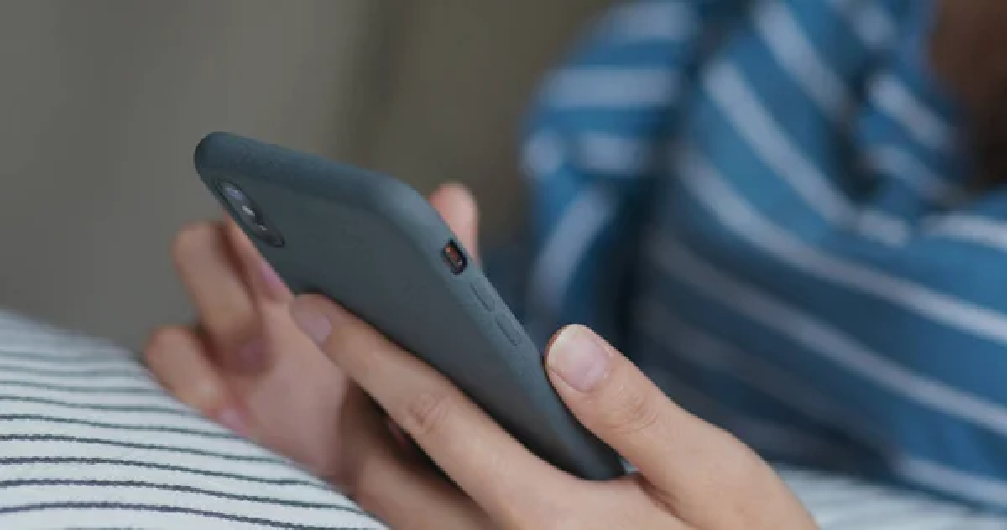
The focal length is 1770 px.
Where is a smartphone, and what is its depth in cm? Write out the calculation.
Location: (396, 280)
Endpoints: (215, 133), (621, 468)
Size in pixels = √((621 - 215)² + (468 - 133)²) = 526 px
True size ≈ 11.5 cm
Distance from the camera = focal length × true size / size in pixels = 1770 × 11.5 / 526 = 38.7 cm
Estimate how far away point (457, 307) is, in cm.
37.5
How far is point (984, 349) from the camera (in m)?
0.551
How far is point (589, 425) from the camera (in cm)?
40.6
